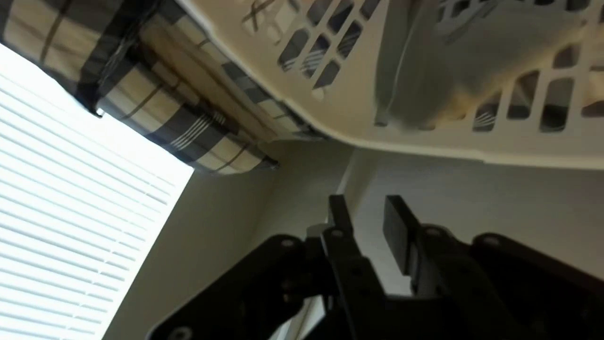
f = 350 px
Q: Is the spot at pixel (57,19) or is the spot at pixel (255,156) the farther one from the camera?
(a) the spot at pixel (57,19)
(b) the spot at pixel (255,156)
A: (b)
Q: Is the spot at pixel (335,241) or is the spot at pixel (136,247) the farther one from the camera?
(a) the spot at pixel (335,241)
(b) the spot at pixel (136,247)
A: (b)
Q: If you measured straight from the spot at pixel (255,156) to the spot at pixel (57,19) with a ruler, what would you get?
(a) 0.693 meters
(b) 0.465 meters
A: (a)
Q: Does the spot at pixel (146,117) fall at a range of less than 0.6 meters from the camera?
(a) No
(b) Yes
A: (a)
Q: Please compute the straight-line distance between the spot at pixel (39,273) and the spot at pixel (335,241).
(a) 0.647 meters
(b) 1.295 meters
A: (b)
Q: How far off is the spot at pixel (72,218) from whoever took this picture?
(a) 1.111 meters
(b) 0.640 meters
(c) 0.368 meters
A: (a)
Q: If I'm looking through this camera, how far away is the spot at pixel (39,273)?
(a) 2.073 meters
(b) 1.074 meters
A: (b)
